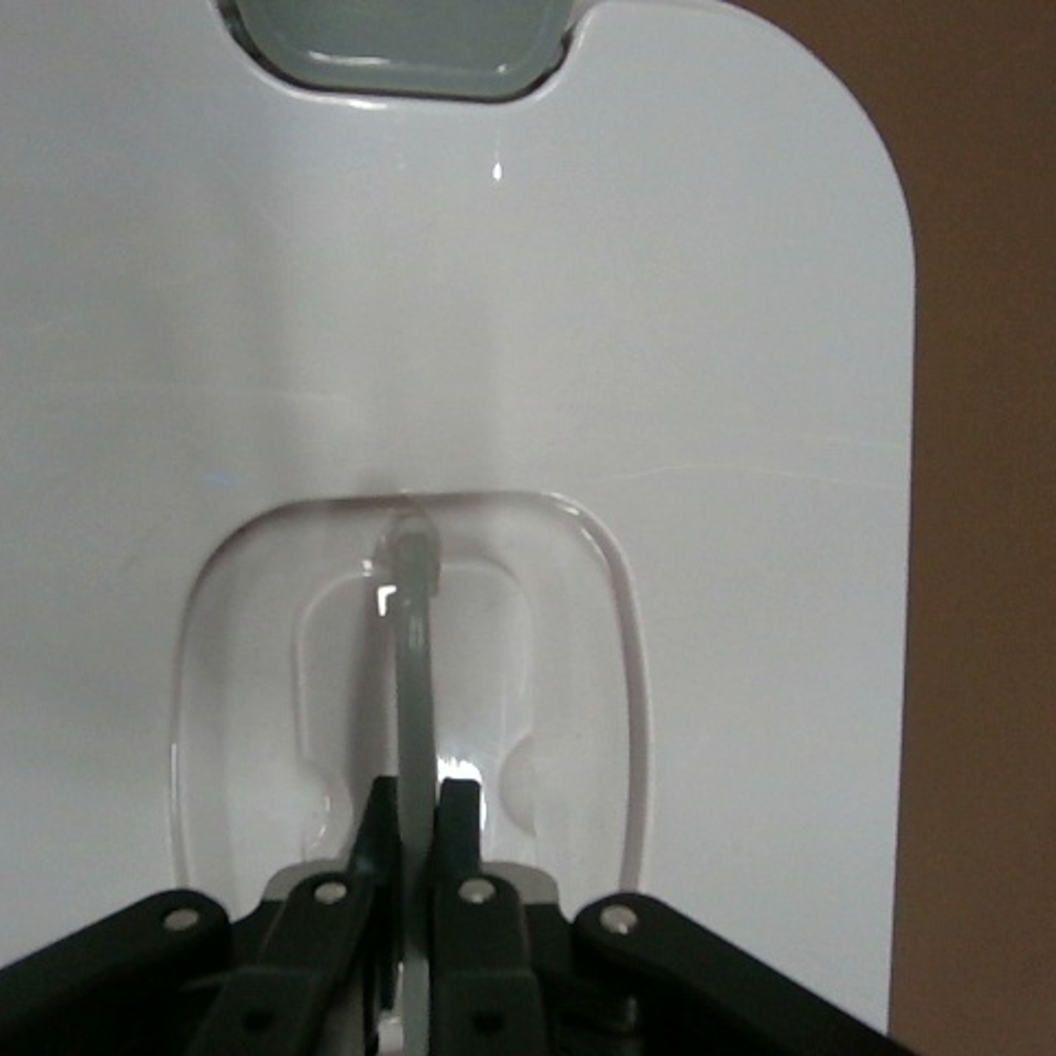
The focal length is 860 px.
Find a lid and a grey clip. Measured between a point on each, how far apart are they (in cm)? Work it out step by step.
Lid: pixel (97, 331), depth ≈ 15.0 cm
Grey clip: pixel (408, 42), depth ≈ 15.2 cm
Difference in the image plane ≈ 7.6 cm
Depth difference = 15.2 - 15.0 = 0.2 cm
Distance = √(difference in the image plane² + depth difference²) = √(7.6² + 0.2²) = 7.6 cm
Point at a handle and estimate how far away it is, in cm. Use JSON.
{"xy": [412, 663], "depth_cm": 16.1}
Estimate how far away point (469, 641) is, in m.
0.17
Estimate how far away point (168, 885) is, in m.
0.17
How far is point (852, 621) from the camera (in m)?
0.19
